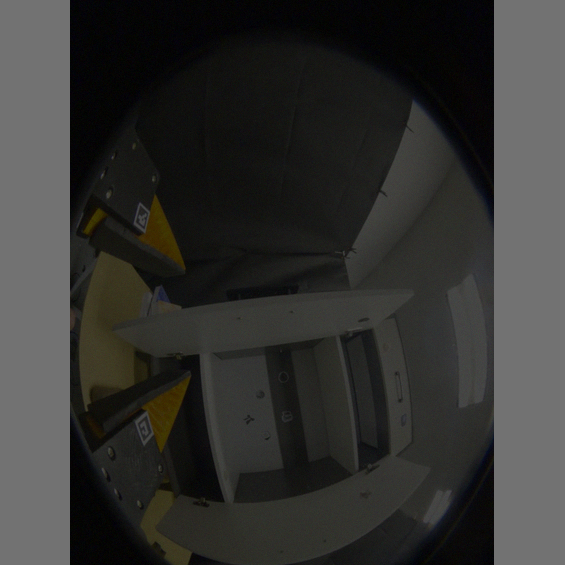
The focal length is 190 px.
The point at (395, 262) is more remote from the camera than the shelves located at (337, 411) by 191.3cm.
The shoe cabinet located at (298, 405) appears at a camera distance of 67.1cm.
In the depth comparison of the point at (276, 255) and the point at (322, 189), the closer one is the point at (322, 189).
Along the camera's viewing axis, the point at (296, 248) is 145.0cm out.
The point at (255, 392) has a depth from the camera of 68.1cm.
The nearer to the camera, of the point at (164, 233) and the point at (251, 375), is the point at (164, 233).
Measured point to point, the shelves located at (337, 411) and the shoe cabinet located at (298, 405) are 21.0cm apart.
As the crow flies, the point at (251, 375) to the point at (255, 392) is 7.5cm.
